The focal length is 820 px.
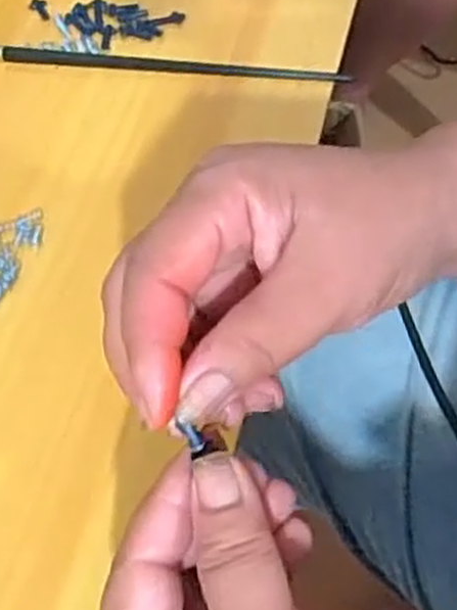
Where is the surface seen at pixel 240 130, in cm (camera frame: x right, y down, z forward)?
(0.6, -9.2, 42.5)

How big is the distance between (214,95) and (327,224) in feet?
0.720

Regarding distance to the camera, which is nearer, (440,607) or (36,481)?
(36,481)

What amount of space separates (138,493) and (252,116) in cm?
20.4

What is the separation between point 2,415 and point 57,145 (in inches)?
5.91

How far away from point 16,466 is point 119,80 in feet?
0.720

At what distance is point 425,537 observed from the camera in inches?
16.75

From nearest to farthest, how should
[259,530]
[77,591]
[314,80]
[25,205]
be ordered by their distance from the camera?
[259,530], [77,591], [25,205], [314,80]

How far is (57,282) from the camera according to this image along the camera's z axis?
369 mm

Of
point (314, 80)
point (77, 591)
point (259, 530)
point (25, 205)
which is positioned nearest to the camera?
point (259, 530)

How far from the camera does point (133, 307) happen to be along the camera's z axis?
0.233 metres

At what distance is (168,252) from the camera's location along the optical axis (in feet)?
0.766

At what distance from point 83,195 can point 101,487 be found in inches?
5.70

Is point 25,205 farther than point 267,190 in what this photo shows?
Yes

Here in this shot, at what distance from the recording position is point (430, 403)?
1.365ft

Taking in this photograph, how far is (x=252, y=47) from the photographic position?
457 mm

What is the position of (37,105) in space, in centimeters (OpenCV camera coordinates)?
(-10.3, -10.7, 43.1)

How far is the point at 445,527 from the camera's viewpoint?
41.6cm

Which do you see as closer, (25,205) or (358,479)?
(25,205)

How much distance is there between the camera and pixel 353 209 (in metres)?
0.236

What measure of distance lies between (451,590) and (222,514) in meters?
0.233

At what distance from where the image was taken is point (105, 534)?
1.049ft

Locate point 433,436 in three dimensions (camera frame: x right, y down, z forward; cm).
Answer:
(10.1, 6.4, 41.5)
